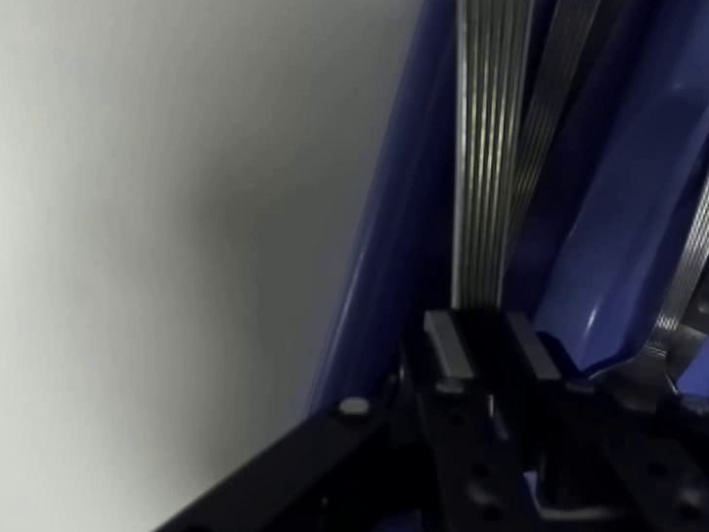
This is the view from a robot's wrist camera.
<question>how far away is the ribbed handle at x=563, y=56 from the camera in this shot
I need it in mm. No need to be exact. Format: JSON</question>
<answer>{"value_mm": 210}</answer>
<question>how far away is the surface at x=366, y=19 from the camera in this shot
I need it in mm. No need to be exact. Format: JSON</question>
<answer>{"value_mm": 235}</answer>
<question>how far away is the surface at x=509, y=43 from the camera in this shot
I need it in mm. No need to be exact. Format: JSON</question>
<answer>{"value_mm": 148}</answer>
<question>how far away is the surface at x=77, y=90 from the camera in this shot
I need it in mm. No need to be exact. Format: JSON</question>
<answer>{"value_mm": 271}</answer>
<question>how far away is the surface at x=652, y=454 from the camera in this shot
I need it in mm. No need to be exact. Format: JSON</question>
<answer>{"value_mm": 98}</answer>
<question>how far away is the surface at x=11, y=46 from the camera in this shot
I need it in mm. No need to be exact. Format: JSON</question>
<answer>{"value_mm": 273}</answer>
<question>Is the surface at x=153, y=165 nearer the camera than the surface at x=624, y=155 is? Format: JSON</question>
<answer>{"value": false}</answer>
